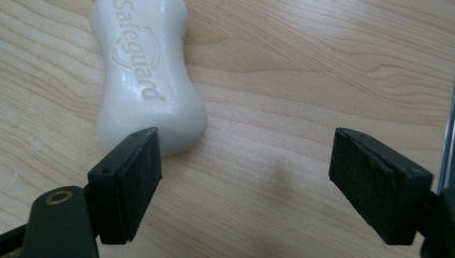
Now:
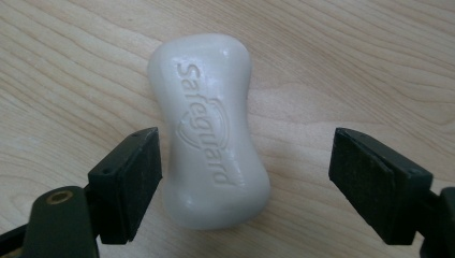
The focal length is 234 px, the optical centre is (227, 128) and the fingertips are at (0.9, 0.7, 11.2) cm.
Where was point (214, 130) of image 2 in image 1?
[145, 53]
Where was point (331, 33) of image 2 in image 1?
out of view
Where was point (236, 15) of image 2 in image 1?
out of view
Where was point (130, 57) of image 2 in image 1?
[79, 19]
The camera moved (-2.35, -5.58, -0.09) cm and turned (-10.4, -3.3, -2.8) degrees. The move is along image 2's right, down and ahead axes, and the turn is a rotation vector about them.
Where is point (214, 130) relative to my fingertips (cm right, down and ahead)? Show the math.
Match in image 1: (145, 53)
Lens distortion: small
Without the rotation = (145, 53) rotated by (10.4, 3.3, 2.8) degrees = (159, 1)
Disparity in y = 1 - 130 = -129 px
Pixels from centre = 1 - 128 = -127 px
Depth = (focal length * move down - pixels from centre * move ahead) / disparity = (234 * (-5.58) - (-127) * (-0.09)) / (-129) = (-1305.72 - 11.43) / (-129) = -1317.15 / (-129) = 10.2 cm
Right of the camera = (x - centre x) * depth / focal length = (214 - 227) * 10.2 / 234 = -0.6 cm
Down from the camera = (y - centre y) * depth / focal length = (130 - 128) * 10.2 / 234 = 0.1 cm
Offset = (right, down, depth) - fingertips = (-0.6, 0.1, 10.2) - (0.9, 0.7, 11.2) = (-1.5, -0.6, -1.0) cm
Between the fingers? yes
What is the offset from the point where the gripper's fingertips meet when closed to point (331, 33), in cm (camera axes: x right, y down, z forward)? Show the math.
Match in image 1: out of view, so can't triangulate
Depth: about 13.7 cm
Right of the camera = (x - centre x) * depth / focal length = (331 - 227) * 13.7 / 234 = 6.1 cm
Down from the camera = (y - centre y) * depth / focal length = (33 - 128) * 13.7 / 234 = -5.6 cm
Offset = (right, down, depth) - fingertips = (6.1, -5.6, 13.7) - (0.9, 0.7, 11.2) = (5.2, -6.3, 2.5) cm
Between the fingers? no
